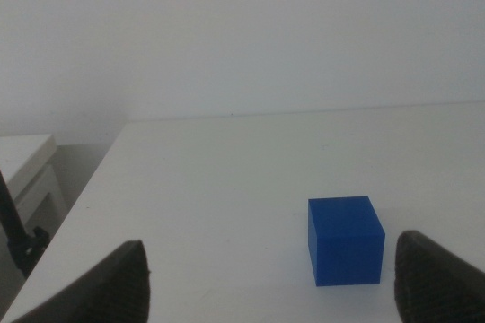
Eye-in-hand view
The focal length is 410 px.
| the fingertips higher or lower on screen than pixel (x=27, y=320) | higher |
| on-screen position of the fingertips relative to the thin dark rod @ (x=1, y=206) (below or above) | below |
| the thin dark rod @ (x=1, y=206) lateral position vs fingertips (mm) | 263 to the left |
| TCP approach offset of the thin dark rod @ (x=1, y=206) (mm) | 263 |
